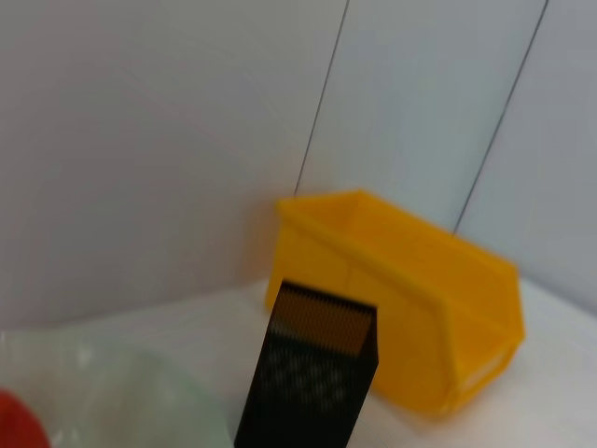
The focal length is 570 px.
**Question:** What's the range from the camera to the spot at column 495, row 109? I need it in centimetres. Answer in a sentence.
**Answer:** The spot at column 495, row 109 has a depth from the camera of 83.3 centimetres.

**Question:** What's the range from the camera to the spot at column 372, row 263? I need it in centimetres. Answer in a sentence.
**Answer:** The spot at column 372, row 263 has a depth from the camera of 45.6 centimetres.

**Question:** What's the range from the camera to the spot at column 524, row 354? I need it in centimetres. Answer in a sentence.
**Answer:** The spot at column 524, row 354 has a depth from the camera of 62.5 centimetres.

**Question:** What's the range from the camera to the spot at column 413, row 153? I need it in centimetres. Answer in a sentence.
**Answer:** The spot at column 413, row 153 has a depth from the camera of 72.7 centimetres.

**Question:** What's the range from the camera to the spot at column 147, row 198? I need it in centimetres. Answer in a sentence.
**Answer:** The spot at column 147, row 198 has a depth from the camera of 45.5 centimetres.

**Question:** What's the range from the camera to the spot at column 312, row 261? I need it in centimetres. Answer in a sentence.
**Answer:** The spot at column 312, row 261 has a depth from the camera of 50.5 centimetres.

